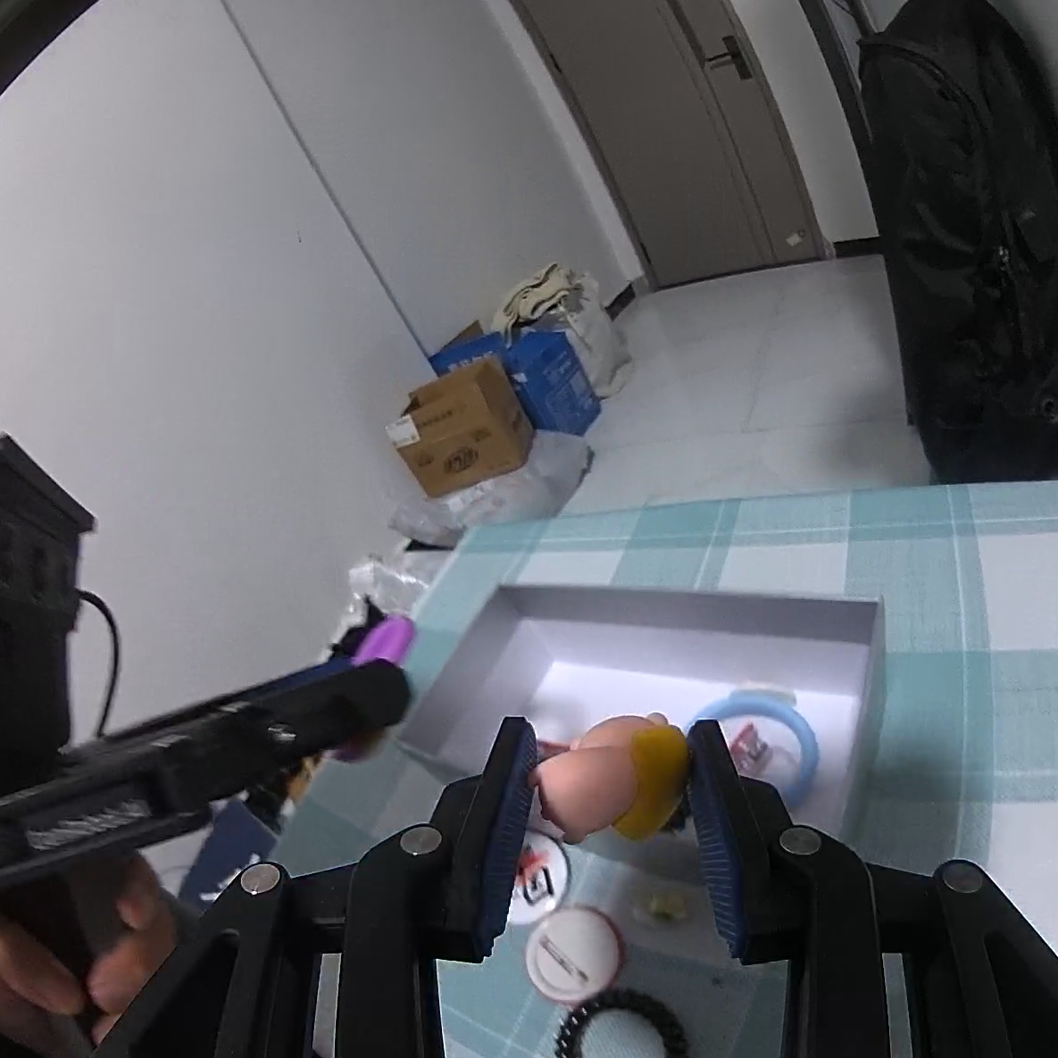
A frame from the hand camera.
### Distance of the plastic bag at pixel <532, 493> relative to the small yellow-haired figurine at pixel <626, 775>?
109.9 centimetres.

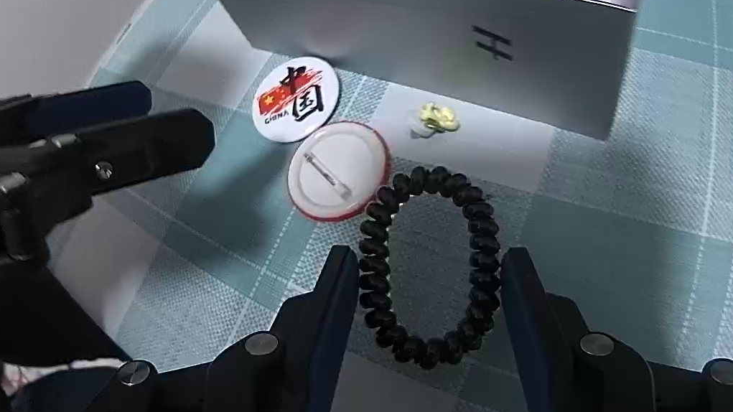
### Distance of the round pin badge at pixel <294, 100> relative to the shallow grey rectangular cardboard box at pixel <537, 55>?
10.7 centimetres.

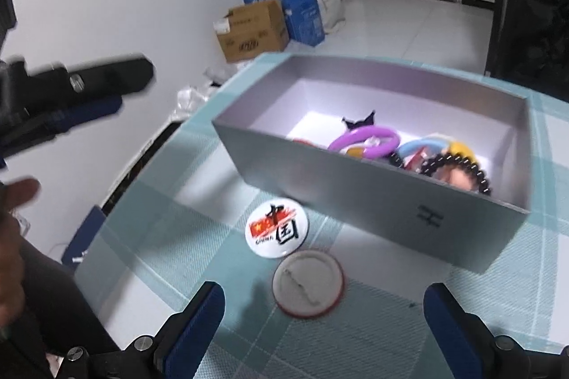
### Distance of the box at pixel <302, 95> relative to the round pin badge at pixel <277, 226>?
12.5 centimetres.

